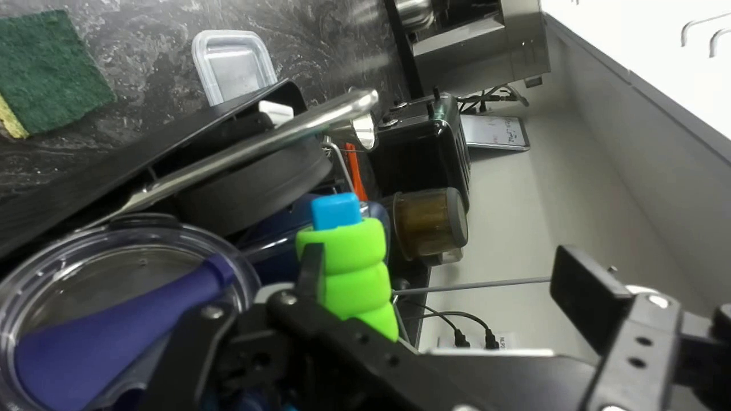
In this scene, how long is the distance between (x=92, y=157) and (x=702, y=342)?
37.6cm

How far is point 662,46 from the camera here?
0.605 meters

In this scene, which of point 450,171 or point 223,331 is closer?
point 223,331

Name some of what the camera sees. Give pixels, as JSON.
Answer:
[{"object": "round clear vessel", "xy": [137, 262]}]

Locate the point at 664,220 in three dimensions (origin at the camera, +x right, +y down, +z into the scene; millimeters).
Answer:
(498, 22, 699)

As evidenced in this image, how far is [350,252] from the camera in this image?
16.5 cm

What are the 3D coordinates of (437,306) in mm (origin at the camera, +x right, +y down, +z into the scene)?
(149, 204, 861)

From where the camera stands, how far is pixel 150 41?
0.398 m

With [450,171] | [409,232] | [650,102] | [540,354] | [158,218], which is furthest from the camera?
[450,171]

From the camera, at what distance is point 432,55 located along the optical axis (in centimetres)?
153.4

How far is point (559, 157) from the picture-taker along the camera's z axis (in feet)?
3.951

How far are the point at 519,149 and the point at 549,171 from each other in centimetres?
18.5

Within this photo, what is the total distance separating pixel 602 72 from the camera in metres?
0.756

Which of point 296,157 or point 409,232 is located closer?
point 296,157

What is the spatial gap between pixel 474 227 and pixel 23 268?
3.242 feet

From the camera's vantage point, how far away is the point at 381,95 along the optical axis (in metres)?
1.183

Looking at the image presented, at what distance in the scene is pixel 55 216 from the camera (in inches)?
5.53

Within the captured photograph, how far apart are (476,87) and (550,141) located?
41.4 centimetres
